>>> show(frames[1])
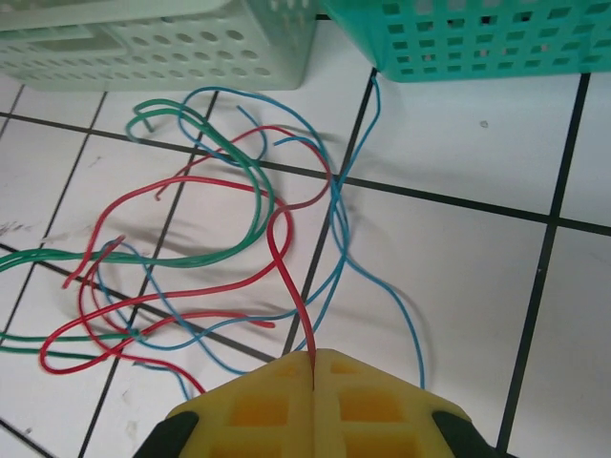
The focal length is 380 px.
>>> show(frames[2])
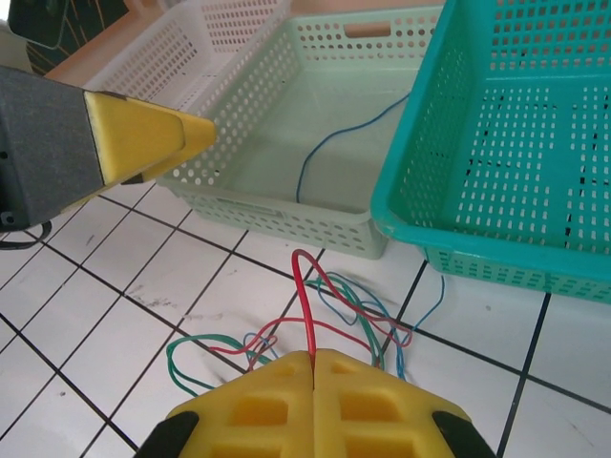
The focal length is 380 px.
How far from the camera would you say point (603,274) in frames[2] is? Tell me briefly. About 19.9 cm from the camera.
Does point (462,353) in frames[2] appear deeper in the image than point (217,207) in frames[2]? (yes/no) no
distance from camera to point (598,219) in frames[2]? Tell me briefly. Roughly 32.0 cm from the viewpoint.
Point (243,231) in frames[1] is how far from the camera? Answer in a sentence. It's about 21.3 cm away.
